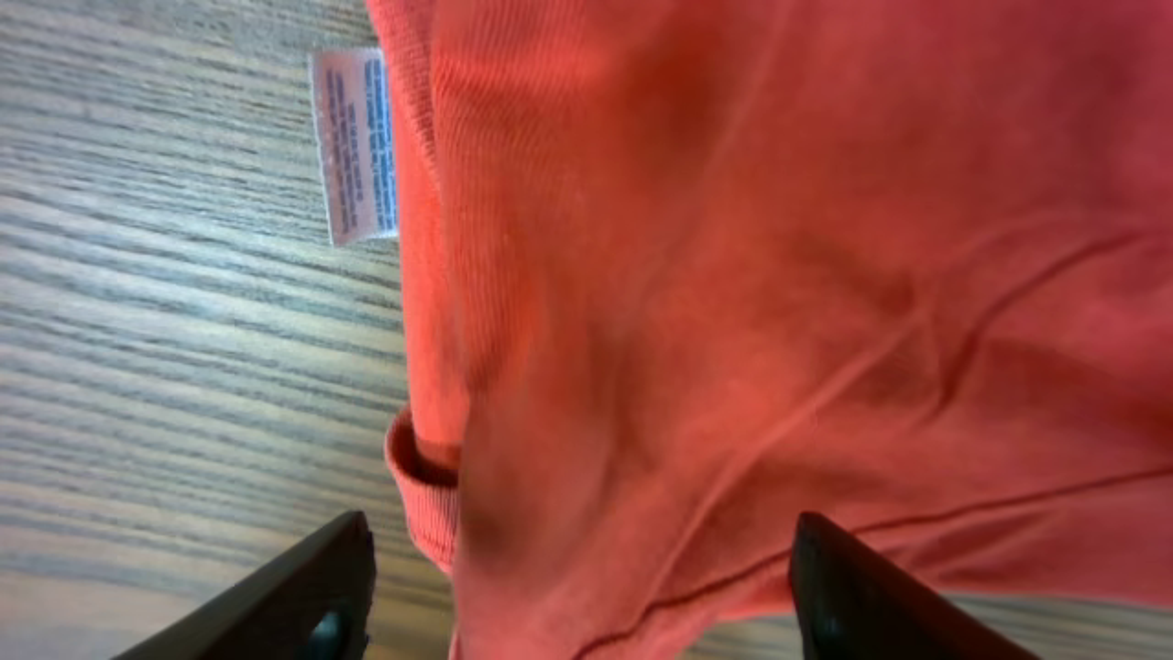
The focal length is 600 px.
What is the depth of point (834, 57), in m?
0.099
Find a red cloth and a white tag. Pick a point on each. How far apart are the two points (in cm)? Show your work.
Red cloth: at (789, 248), depth ≈ 11.6 cm
White tag: at (349, 72), depth ≈ 9.8 cm
Difference in the image plane ≈ 8.3 cm
Depth difference = 11.6 - 9.8 = 1.8 cm
Straight-line distance = √(difference in the image plane² + depth difference²) = √(8.3² + 1.8²) = 8.5 cm
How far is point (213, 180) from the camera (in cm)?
10.7
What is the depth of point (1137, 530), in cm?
15.4
